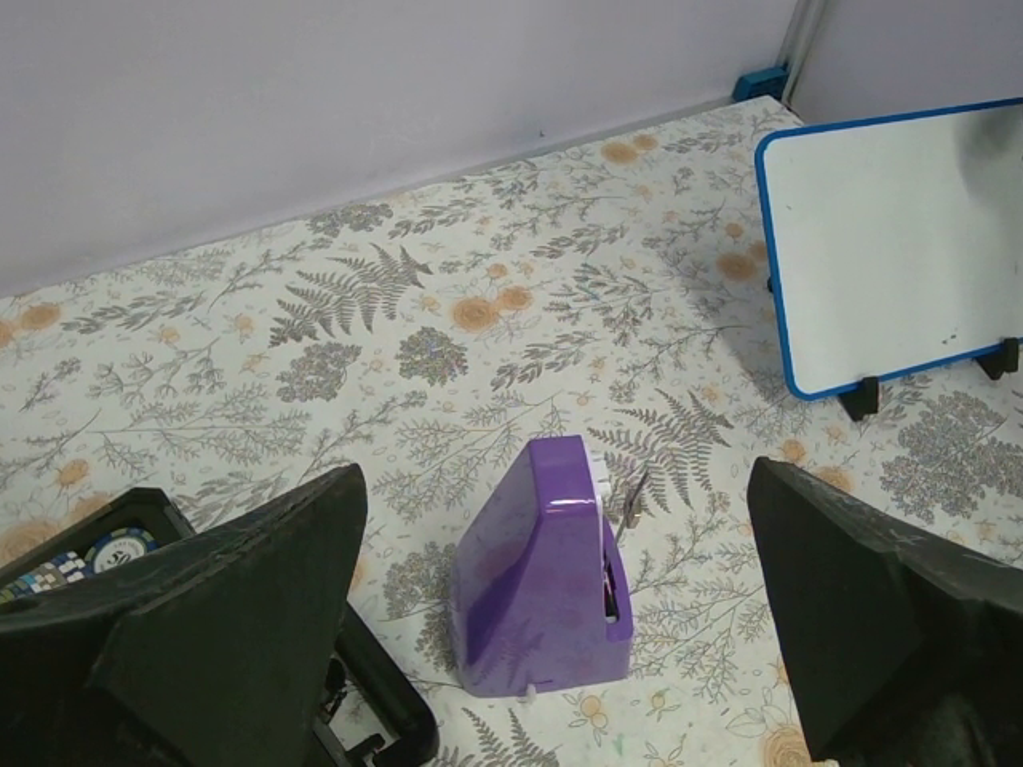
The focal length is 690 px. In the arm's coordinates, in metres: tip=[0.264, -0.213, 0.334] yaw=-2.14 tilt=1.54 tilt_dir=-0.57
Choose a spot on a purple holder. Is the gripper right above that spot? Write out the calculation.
Purple holder: pixel (544, 568)
Where the gripper would land: (505, 761)
Gap right in the image ≈ 0.009 m
Gap up in the image ≈ 0.052 m
Image right, in the arm's axes = (cos(yaw), sin(yaw)) = (cos(-2.14), sin(-2.14)) = (-0.539, -0.842)
Image up, in the arm's axes = (-sin(yaw), cos(yaw)) = (0.842, -0.539)
Move = gap right × image right + gap up × image up = 0.009 × (-0.539, -0.842) + 0.052 × (0.842, -0.539) = (0.039, -0.036) m
Goal = tip + move = (0.264, -0.213) + (0.039, -0.036) = (0.303, -0.249) m
Distance to move = √(0.039² + (-0.036)²) = 0.053 m
Lined up (within 0.02 m)? 0.053 ≥ 0.02, so no
